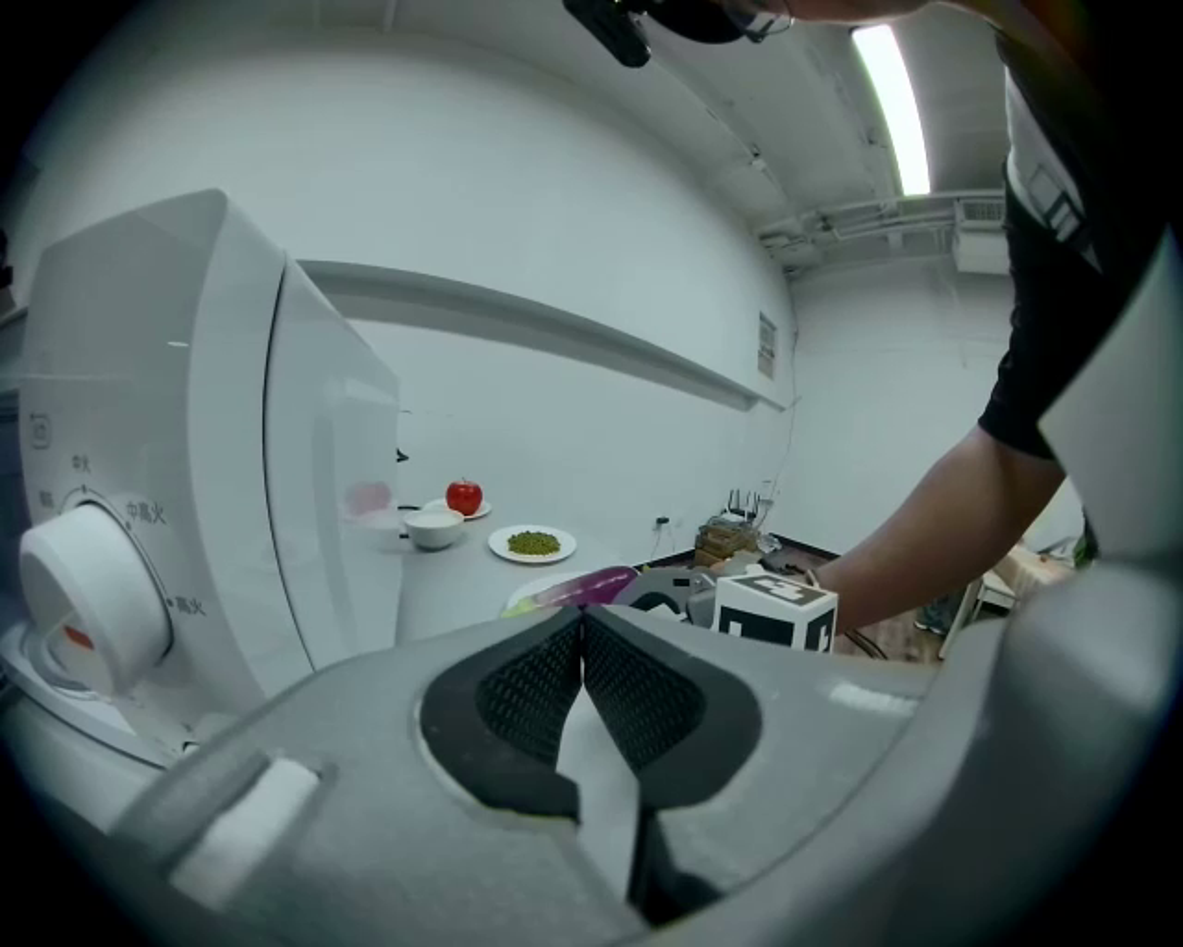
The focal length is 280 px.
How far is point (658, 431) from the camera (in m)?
1.755
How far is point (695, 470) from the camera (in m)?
2.040
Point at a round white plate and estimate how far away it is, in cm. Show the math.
Pixel: (500, 541)
Edges: (488, 544), (575, 544)
Span in the image = 575 - 488 = 87 px
Real span: about 15.1 cm
Depth = focal length * real span / span in the image = 280 * 15.1 / 87 = 48.6 cm
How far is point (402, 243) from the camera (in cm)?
72.0
